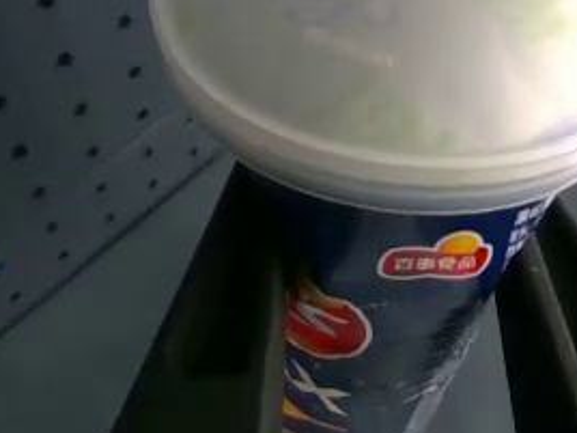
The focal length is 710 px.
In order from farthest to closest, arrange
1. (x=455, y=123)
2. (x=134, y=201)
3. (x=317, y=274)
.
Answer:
1. (x=134, y=201)
2. (x=317, y=274)
3. (x=455, y=123)

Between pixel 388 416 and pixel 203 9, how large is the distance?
8.1cm

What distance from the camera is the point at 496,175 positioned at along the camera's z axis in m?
0.074

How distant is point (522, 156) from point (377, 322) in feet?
0.118

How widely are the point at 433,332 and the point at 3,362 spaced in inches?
9.73

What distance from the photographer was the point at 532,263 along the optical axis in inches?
3.72

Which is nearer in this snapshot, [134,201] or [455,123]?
[455,123]

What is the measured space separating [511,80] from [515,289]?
1.28 inches

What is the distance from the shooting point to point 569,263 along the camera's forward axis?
9.6 centimetres

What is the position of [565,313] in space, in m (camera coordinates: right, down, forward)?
(0.037, 0.013, 0.093)

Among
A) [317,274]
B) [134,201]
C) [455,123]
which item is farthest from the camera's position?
[134,201]

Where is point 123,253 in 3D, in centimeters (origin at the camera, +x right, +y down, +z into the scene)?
(-7.5, 1.7, 33.2)

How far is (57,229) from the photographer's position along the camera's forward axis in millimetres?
302

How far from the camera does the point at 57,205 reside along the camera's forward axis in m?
0.295

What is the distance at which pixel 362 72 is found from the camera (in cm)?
7.7

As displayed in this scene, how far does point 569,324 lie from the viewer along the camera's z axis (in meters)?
0.092

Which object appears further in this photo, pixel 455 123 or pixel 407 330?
pixel 407 330

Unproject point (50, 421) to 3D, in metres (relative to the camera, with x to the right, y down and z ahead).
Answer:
(-0.094, 0.081, 0.291)

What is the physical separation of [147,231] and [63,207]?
4.9 centimetres

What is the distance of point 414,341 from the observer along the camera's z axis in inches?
4.15

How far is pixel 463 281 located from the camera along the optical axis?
9.3 cm
